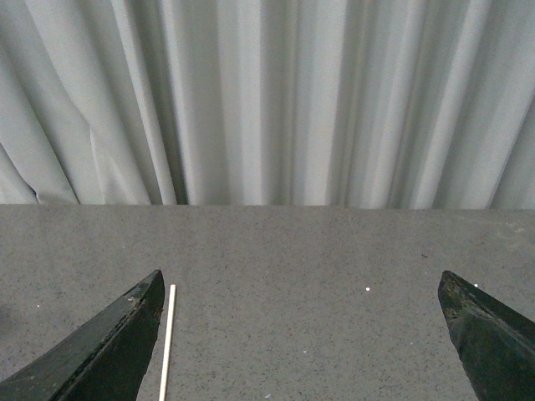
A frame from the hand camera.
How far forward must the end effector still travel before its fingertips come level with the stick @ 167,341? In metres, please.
0.196

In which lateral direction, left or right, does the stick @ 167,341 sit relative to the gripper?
left

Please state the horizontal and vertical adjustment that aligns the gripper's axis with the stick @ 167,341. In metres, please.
left 0.134 and down 0.285

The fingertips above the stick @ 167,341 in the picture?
yes

